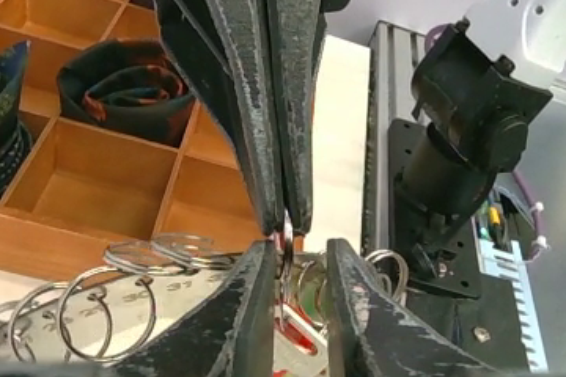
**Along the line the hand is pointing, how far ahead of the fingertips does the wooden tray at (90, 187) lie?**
Approx. 0.179 m.

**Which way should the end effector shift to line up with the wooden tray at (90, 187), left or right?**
For the wooden tray at (90, 187), it's left.

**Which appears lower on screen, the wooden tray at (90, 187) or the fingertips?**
In the image, the fingertips appear lower than the wooden tray at (90, 187).

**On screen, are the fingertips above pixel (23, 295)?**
Yes.

